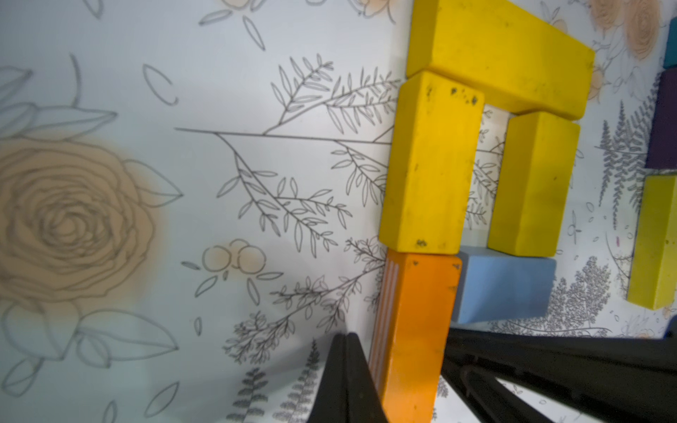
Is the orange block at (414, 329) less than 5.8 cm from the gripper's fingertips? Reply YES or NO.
YES
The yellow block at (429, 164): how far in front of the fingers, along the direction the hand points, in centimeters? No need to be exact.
The forward distance from the fingertips along the gripper's axis to the yellow block at (429, 164) is 2 cm.
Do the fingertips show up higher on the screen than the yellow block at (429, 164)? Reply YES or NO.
NO.
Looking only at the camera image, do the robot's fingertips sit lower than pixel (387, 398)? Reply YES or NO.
NO.
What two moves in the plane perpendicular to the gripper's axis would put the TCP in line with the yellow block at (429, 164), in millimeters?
Aligning the claw with the yellow block at (429, 164) in gripper coordinates takes 31 mm right and 64 mm up.
